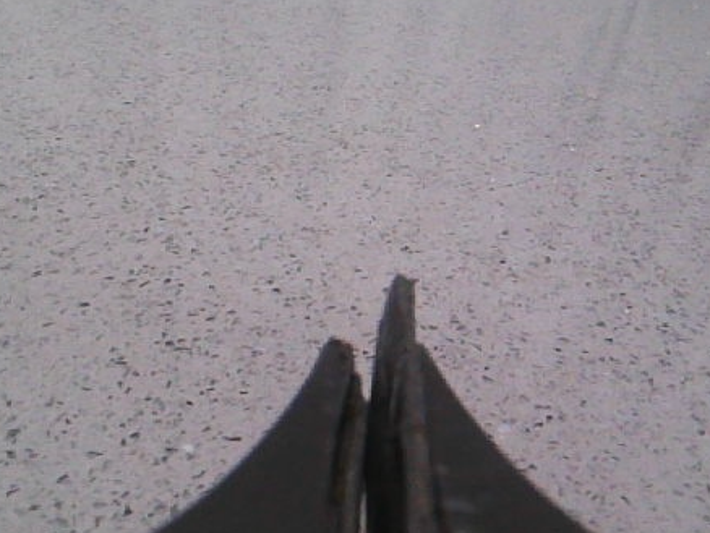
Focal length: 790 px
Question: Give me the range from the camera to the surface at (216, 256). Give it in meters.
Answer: 0.252 m.

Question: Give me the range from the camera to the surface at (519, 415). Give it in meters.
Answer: 0.205 m.

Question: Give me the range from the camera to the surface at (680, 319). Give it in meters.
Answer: 0.248 m.

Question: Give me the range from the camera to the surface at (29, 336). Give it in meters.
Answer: 0.213 m.

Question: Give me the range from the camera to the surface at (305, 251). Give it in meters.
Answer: 0.259 m.

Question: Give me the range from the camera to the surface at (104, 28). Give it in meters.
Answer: 0.418 m.

